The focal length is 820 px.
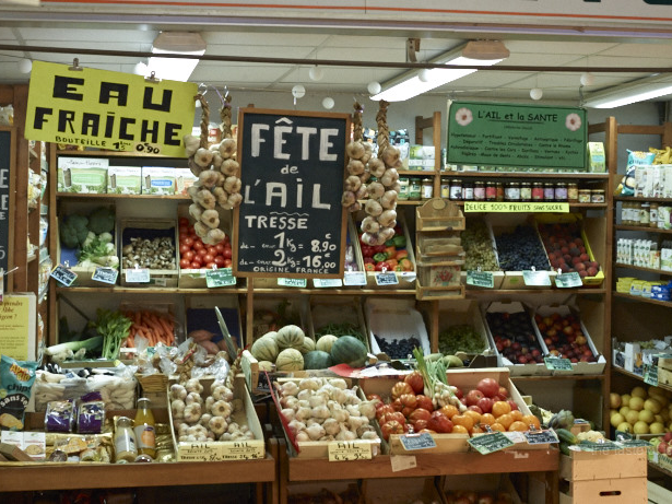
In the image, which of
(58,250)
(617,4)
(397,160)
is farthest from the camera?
(58,250)

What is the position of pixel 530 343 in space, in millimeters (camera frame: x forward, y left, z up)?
(7115, -1684, -795)

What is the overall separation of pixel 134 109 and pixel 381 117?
1.05 meters

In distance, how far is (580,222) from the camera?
7484 mm

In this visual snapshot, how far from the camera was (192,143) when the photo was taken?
3400 millimetres

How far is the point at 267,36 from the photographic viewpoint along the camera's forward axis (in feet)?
16.8

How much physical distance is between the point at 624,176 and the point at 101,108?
16.6ft

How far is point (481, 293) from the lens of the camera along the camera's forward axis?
6876 mm

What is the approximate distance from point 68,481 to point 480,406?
189cm

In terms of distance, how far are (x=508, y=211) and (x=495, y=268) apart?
0.49m

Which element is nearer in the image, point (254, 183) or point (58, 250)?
point (254, 183)

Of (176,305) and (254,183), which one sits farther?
(176,305)

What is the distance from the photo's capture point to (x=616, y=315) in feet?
24.3

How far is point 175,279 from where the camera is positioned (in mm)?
6566

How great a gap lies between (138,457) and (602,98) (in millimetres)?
5391

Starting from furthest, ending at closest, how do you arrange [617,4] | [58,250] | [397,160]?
[58,250] > [397,160] > [617,4]

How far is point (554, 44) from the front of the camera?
530cm

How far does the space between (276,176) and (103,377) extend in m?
1.35

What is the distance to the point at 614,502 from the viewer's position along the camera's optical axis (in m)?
3.60

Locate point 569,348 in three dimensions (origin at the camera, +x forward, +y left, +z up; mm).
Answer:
(7201, -2048, -842)

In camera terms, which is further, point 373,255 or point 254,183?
point 373,255

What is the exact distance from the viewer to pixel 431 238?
21.2ft

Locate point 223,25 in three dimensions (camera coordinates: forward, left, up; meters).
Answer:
(2.86, 0.39, 0.79)
